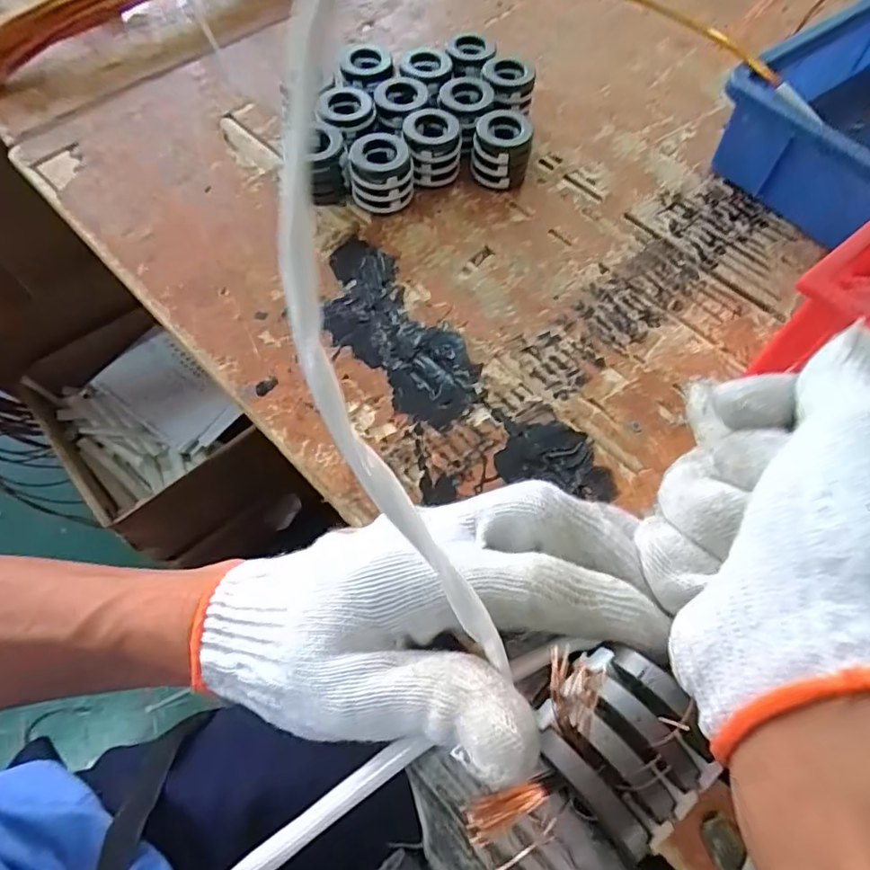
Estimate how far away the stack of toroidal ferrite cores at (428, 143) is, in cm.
48.5
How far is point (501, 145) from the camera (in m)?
0.463
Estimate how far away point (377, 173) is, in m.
0.448
